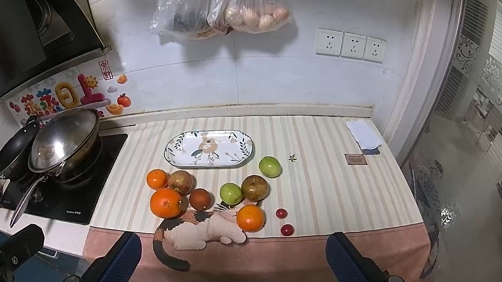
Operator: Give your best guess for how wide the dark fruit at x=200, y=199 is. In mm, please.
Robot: 64 mm
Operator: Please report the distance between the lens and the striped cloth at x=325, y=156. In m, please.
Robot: 0.661 m
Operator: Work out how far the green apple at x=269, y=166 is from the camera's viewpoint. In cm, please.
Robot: 60.0 cm
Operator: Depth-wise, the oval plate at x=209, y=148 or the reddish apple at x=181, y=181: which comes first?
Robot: the reddish apple
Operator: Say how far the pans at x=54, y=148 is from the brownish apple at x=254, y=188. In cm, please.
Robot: 61.4 cm
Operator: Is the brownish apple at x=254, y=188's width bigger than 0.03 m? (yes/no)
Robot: yes
